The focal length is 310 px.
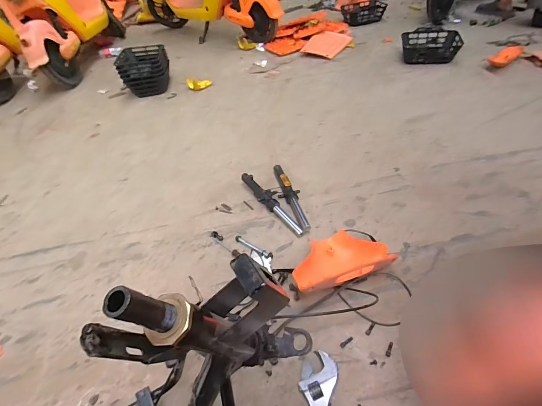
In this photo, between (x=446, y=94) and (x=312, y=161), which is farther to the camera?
(x=446, y=94)

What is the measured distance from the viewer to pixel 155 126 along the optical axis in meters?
1.631

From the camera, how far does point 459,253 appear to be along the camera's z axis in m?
0.930

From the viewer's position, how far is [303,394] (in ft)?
2.283

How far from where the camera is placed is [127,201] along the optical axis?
124.1 centimetres

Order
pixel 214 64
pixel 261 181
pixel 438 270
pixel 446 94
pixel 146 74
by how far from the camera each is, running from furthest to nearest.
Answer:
pixel 214 64
pixel 146 74
pixel 446 94
pixel 261 181
pixel 438 270

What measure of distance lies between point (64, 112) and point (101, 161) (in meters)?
0.714

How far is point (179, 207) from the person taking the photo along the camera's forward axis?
1.184m

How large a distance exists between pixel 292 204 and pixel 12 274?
39.00 inches

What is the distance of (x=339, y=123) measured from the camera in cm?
149.7

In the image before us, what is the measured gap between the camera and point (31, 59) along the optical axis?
1.802 metres

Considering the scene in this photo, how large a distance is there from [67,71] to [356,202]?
212.4cm

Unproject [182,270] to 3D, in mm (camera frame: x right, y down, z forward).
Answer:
(-281, 215, 975)

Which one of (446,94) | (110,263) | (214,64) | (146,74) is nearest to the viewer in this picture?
(110,263)

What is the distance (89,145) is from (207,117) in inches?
24.24

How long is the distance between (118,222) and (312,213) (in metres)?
0.728

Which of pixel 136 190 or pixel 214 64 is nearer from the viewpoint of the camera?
pixel 136 190

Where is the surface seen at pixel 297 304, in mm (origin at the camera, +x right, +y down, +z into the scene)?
(73, 281, 852)

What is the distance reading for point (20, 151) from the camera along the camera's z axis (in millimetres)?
1572

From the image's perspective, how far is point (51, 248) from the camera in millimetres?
1105

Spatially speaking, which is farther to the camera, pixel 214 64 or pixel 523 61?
pixel 214 64

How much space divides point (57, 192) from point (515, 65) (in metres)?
2.422

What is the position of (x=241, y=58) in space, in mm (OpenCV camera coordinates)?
(-215, -1044, 2214)
